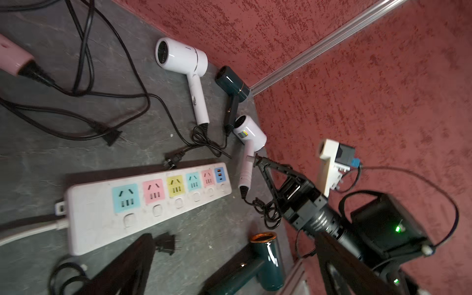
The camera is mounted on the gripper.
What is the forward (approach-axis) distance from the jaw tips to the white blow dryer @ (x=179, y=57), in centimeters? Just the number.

37.3

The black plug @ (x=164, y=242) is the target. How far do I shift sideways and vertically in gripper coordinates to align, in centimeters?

left 11.8, down 17.5

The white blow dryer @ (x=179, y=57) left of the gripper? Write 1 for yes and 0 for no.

1

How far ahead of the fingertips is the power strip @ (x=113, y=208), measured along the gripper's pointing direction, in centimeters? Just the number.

10.7

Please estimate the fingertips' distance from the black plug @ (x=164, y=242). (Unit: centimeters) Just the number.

24.3

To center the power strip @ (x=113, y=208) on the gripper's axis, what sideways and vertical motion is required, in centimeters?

left 16.7, down 8.8

